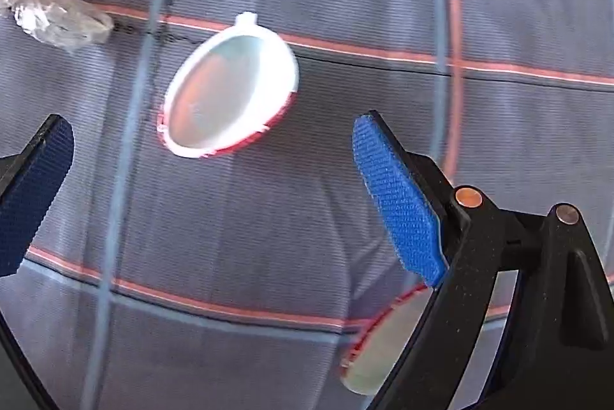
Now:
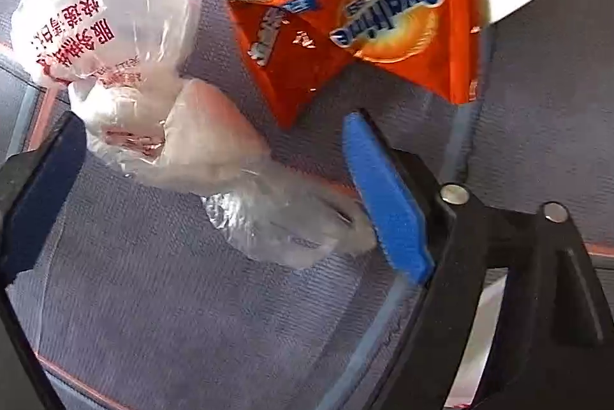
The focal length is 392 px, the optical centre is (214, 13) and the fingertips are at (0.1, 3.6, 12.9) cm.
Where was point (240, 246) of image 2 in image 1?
[34, 36]
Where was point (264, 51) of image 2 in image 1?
out of view
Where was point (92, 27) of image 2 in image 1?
out of view
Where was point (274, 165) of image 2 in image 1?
out of view
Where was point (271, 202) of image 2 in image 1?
[50, 11]
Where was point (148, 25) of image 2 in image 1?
out of view
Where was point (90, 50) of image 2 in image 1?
out of view
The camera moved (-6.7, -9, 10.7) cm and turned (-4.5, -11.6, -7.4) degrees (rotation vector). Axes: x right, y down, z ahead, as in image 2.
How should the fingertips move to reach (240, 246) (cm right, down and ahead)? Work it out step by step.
In image 1: (34, 36)
Lens distortion: too large to triangulate
Estimated depth: about 11.1 cm
Right of the camera: about 0.8 cm
Down from the camera: about 7.5 cm
From the fingertips = (right, down, depth) - fingertips = (0.8, 7.5, 11.1) - (0.1, 3.6, 12.9) = (0.7, 3.9, -1.8) cm
Would closing now pinch that exact spot? no
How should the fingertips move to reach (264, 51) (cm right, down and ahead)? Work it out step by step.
In image 1: out of view, so can't triangulate
Estimated depth: about 12.0 cm
Right of the camera = (x - centre x) * depth / focal length = (264 - 214) * 12.0 / 392 = 1.5 cm
Down from the camera = (y - centre y) * depth / focal length = (51 - 13) * 12.0 / 392 = 1.2 cm
From the fingertips = (right, down, depth) - fingertips = (1.5, 1.2, 12.0) - (0.1, 3.6, 12.9) = (1.4, -2.4, -0.9) cm
Would closing now pinch that exact spot? no
